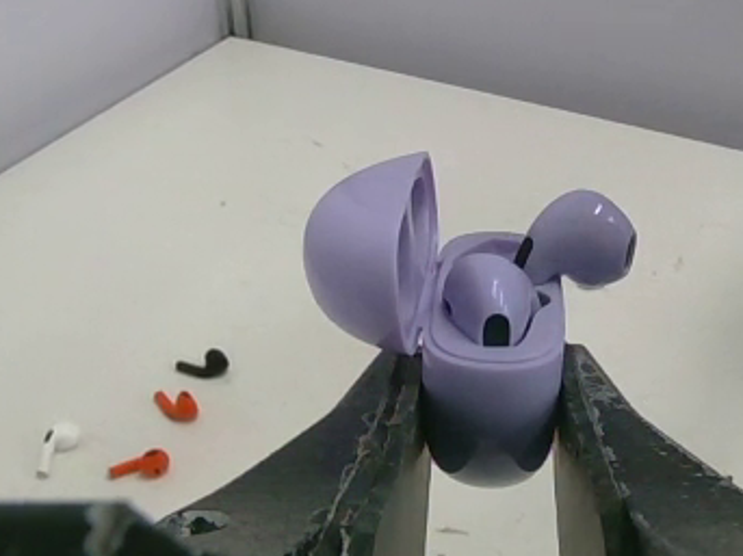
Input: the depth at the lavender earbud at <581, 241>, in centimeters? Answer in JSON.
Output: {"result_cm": 13.4}
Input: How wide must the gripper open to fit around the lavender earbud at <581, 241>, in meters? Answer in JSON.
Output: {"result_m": 0.017}
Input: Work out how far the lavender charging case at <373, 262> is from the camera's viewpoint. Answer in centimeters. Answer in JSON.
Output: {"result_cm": 11.6}
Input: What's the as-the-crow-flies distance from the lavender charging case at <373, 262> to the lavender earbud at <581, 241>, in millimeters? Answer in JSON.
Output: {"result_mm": 35}
